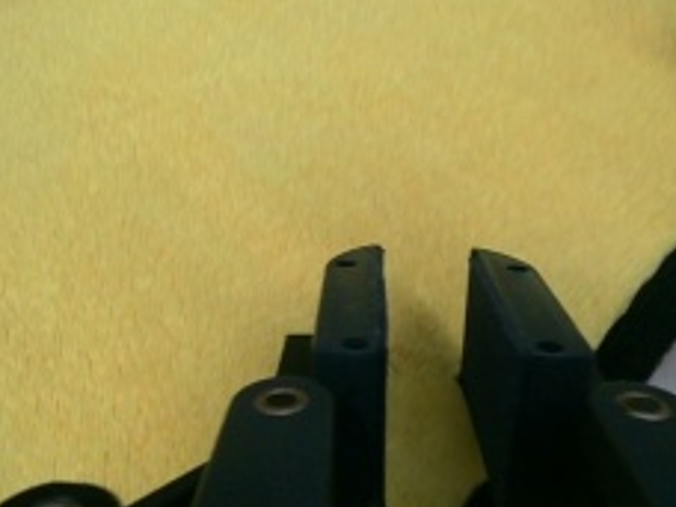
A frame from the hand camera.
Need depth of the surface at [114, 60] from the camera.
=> 0.162 metres.
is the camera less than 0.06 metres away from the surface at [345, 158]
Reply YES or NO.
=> NO.
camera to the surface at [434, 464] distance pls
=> 0.089 metres.
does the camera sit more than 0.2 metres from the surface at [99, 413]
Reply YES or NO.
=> NO.
